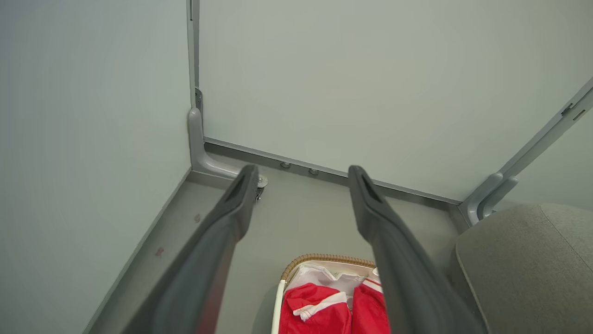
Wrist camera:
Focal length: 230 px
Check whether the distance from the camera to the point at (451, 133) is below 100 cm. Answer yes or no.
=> Yes.
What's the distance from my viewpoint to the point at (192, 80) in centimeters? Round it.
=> About 48 cm.
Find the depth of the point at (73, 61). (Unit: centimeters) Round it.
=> About 21 cm.
